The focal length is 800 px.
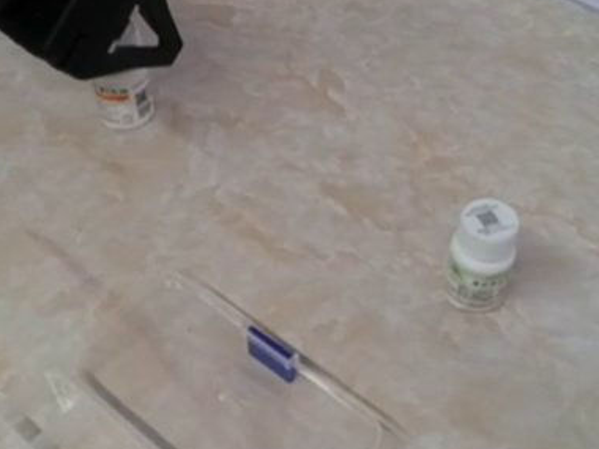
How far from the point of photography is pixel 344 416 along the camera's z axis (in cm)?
33.2

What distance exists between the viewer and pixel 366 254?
39.7cm

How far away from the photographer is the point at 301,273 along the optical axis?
38.7 cm

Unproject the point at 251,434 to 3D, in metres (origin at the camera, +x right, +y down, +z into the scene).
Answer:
(-0.020, 0.087, 0.325)

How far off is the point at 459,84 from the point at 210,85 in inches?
6.11

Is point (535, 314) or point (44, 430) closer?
point (44, 430)

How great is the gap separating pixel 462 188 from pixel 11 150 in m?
0.26

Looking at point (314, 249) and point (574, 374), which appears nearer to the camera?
point (574, 374)

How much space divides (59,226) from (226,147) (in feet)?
0.34

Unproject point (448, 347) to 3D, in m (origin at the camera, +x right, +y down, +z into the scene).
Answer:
(0.067, 0.055, 0.357)

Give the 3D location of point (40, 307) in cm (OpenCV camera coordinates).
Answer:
(-12.4, 4.0, 37.1)

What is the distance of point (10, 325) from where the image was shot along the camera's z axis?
0.36 m

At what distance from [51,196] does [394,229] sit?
0.607 ft

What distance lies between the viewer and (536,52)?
52.4cm

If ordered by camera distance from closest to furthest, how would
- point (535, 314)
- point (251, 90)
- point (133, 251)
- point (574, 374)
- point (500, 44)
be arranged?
point (574, 374) → point (535, 314) → point (133, 251) → point (251, 90) → point (500, 44)

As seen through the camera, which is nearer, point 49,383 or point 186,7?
point 49,383

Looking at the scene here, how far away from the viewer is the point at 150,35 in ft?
1.38

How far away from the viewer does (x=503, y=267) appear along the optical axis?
0.35 metres

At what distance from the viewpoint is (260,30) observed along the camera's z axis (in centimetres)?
53.9

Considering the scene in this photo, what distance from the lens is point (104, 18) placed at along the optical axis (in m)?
0.36

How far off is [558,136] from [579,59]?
0.290 ft

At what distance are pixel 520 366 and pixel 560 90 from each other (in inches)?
8.51

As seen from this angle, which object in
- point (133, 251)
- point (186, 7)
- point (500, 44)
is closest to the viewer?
point (133, 251)
